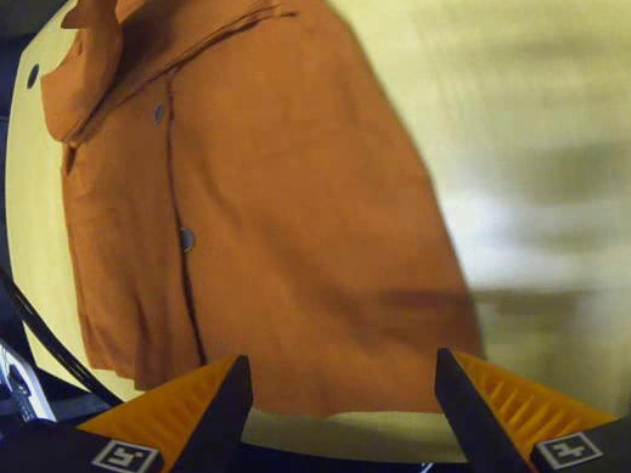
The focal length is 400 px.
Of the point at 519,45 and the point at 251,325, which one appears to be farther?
the point at 251,325

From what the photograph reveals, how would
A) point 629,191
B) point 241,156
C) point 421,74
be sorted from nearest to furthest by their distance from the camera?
1. point 629,191
2. point 421,74
3. point 241,156

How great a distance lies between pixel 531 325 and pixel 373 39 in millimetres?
232

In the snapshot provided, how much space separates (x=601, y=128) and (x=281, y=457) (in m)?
0.362

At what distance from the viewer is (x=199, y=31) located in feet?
0.933

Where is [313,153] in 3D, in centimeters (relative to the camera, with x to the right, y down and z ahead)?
(-0.2, -6.1, 24.9)

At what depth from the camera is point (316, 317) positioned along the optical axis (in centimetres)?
24.7

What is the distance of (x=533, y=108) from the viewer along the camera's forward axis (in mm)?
187

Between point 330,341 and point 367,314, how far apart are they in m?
0.033

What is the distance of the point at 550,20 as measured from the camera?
0.172 m

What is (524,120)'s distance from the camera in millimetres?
190

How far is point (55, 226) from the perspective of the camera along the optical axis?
0.477 meters

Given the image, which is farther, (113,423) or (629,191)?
(629,191)

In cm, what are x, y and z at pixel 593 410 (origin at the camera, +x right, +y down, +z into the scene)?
(7.9, 6.2, 8.3)

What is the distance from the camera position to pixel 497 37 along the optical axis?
191mm

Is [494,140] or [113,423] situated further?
[494,140]

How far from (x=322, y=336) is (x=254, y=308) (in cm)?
6.2

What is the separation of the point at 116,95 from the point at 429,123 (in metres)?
0.334

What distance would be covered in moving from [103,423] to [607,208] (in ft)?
0.809

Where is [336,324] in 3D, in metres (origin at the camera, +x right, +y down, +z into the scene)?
(0.012, 0.063, 0.242)

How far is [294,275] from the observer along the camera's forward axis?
25.4 centimetres

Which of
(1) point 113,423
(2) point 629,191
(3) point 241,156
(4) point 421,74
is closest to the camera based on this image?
(1) point 113,423

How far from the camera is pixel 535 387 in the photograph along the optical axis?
0.105 m
